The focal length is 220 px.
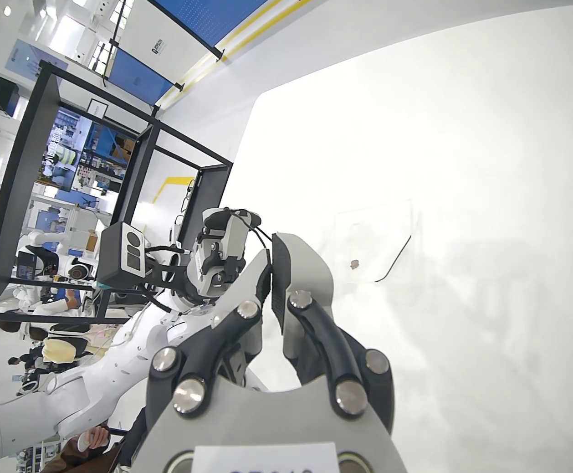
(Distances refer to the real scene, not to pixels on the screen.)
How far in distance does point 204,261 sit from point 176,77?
4085 mm

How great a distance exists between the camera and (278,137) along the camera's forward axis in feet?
1.609

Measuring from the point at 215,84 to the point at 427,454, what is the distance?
333.6 centimetres

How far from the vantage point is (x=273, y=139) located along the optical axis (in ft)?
1.642

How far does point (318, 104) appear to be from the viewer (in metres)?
0.430

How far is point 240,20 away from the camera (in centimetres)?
209.6

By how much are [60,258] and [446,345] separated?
2.620 m

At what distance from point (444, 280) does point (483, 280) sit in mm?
34

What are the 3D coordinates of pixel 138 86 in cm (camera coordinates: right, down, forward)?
(-243.7, -245.8, 329.5)

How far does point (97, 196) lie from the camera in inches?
123.44

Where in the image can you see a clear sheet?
[381,227]

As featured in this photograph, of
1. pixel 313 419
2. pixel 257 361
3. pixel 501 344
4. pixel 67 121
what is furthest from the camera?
pixel 67 121

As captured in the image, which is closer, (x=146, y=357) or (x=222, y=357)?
(x=222, y=357)

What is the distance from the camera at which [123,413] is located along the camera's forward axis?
2.033 meters

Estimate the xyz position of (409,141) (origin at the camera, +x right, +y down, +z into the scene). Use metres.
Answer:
(0.167, -0.130, 0.293)

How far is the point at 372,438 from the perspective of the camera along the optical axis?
51mm

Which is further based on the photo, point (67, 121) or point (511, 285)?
point (67, 121)

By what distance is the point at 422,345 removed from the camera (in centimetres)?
23.9
